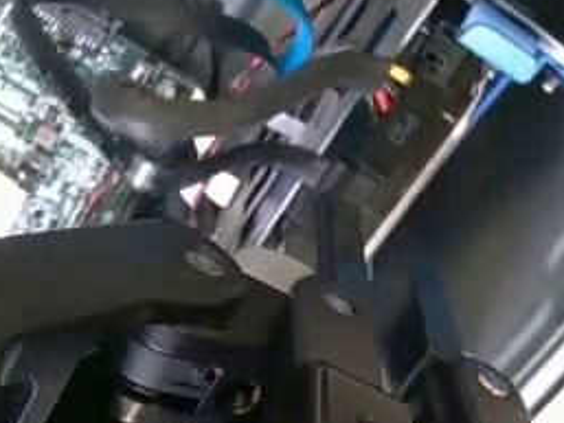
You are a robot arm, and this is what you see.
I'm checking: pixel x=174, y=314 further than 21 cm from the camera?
no
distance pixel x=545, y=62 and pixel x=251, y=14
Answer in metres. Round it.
They're about 0.16 m apart.
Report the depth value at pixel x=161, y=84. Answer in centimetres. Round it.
It's about 32 cm away.
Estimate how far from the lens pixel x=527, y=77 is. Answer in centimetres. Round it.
That's 17 cm.
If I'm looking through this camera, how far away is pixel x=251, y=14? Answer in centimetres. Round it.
It's roughly 32 cm from the lens.
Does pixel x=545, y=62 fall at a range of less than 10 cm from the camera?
no
